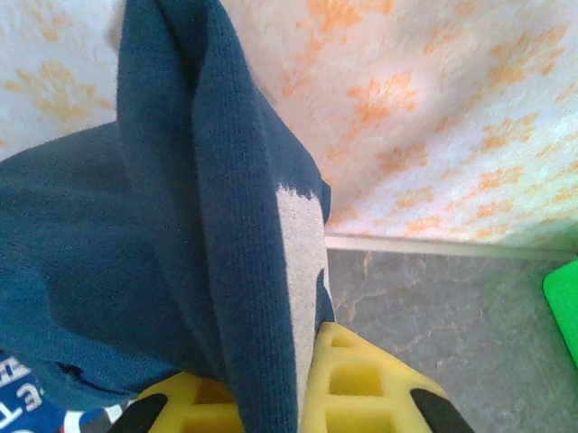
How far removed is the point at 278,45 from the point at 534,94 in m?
0.21

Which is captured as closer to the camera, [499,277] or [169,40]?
[169,40]

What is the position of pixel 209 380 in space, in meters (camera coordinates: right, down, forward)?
(-0.014, 0.031, 0.068)

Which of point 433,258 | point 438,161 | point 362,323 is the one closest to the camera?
point 438,161

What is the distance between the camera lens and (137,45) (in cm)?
6.5

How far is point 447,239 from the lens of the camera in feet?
1.82

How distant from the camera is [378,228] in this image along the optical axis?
49.7cm

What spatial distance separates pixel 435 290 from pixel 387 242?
0.317 ft

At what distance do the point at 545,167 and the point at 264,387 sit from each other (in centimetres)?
44.8

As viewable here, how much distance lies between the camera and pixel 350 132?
0.29 m

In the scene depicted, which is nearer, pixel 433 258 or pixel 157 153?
pixel 157 153

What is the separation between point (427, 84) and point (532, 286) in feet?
1.68

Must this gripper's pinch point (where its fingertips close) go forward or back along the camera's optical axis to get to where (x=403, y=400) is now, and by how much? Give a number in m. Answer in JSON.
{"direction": "back", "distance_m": 0.035}

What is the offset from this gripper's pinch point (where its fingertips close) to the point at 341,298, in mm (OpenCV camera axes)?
(69, 65, 344)

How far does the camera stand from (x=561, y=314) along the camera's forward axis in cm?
56.6

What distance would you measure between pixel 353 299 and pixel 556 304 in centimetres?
38.2

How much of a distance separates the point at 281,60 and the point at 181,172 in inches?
7.22

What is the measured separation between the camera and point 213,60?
0.06 m

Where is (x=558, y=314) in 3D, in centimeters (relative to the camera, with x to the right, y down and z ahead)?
(44.5, 15.8, 57.2)

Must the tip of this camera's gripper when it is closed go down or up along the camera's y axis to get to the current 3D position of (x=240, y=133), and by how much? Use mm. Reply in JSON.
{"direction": "up", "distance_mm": 48}

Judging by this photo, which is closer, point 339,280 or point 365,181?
point 365,181

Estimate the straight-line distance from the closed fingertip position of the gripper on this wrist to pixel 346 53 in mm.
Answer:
193

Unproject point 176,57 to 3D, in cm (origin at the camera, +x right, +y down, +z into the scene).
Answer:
(-2.0, -3.0, 6.6)

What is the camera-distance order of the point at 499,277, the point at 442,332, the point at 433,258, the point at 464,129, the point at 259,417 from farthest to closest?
the point at 499,277 → the point at 433,258 → the point at 442,332 → the point at 464,129 → the point at 259,417

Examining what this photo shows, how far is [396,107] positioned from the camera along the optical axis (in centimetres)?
27.3

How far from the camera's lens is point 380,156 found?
33.3 centimetres

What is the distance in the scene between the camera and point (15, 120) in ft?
0.80
